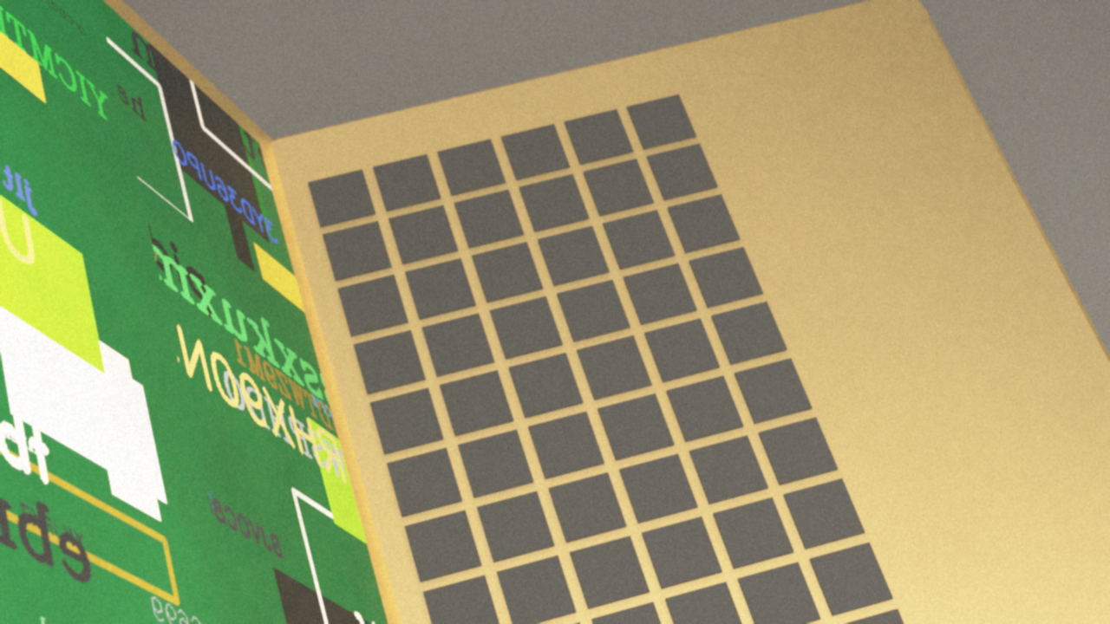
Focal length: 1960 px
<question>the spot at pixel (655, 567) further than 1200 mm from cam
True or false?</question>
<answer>false</answer>
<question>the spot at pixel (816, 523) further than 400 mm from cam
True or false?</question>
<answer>true</answer>
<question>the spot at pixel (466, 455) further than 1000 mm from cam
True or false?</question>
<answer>false</answer>
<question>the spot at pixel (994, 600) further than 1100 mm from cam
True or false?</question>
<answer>false</answer>
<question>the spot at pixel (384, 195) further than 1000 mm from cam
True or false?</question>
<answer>false</answer>
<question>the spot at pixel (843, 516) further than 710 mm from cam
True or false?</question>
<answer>false</answer>
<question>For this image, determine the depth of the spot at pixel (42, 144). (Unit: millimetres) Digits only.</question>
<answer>420</answer>
